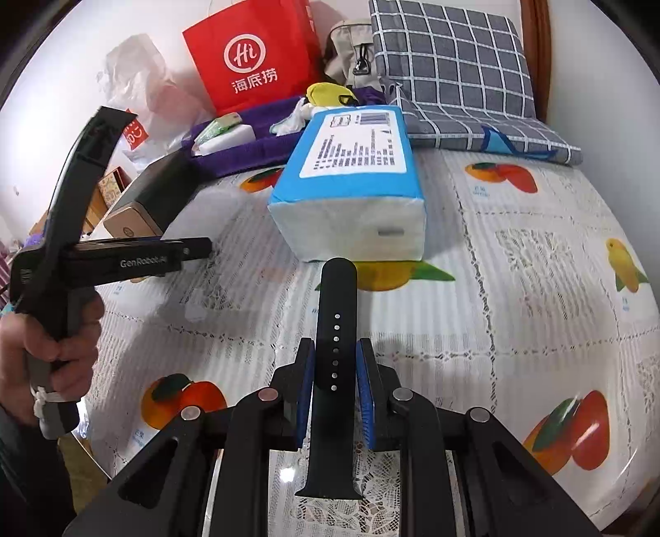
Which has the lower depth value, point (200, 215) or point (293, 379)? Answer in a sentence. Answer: Looking at point (200, 215) and point (293, 379), what sits nearer the lens is point (293, 379).
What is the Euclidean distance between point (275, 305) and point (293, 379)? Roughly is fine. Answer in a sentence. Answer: A straight line from point (275, 305) to point (293, 379) would be 8 cm long.
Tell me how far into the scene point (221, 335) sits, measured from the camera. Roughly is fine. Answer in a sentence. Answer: Relative to the camera, point (221, 335) sits at a depth of 16 cm.
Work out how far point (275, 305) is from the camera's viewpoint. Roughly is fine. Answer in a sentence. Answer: The depth of point (275, 305) is 16 cm.
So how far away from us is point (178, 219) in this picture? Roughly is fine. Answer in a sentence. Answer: From where the picture was taken, point (178, 219) is about 26 cm away.
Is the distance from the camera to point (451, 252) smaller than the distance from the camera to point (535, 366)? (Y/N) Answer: N.
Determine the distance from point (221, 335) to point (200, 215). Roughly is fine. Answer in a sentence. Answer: Point (200, 215) lies at a distance from point (221, 335) of about 16 cm.
